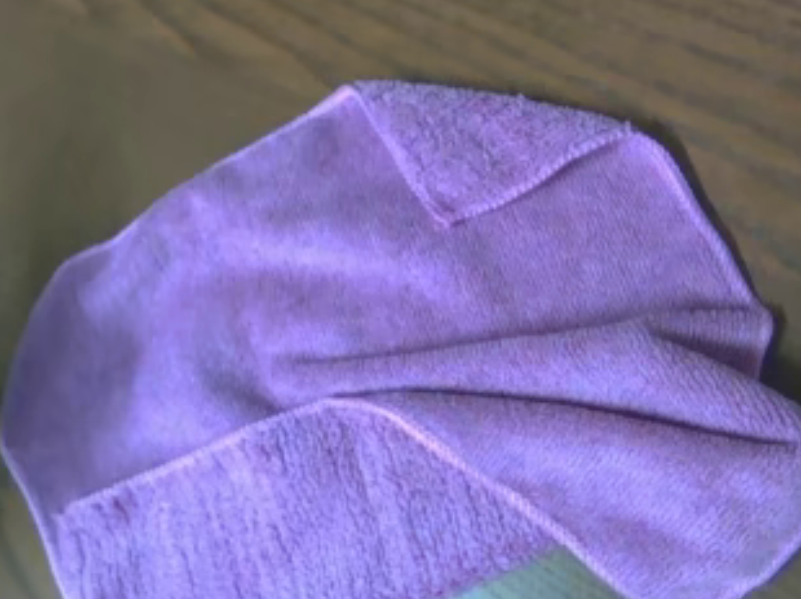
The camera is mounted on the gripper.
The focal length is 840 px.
What is the distance between the camera and the purple cloth located at <386, 373> (mm)?
=> Close to 309 millimetres.
For the purple cloth located at <386, 373>, is its width over 100 millimetres?
=> yep
